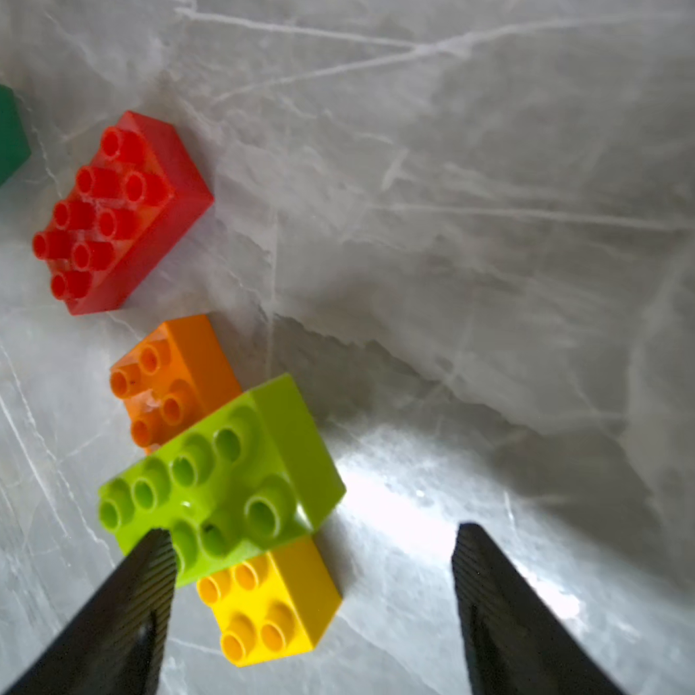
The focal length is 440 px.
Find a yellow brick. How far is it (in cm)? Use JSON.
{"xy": [272, 597], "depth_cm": 12.5}
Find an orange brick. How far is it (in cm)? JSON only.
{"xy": [175, 381], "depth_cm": 13.6}
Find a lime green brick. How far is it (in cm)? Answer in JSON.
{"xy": [241, 485], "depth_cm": 10.3}
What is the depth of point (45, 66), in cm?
18.4
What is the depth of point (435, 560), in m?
0.122
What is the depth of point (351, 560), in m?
0.135
